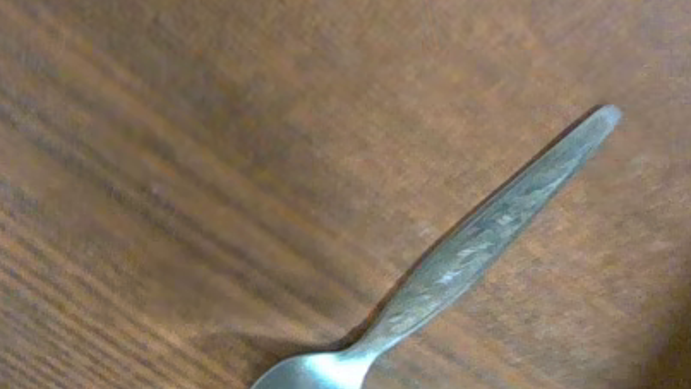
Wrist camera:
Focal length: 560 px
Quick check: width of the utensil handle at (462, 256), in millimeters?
12 millimeters
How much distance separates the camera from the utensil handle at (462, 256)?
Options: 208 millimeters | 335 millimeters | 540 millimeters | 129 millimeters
129 millimeters
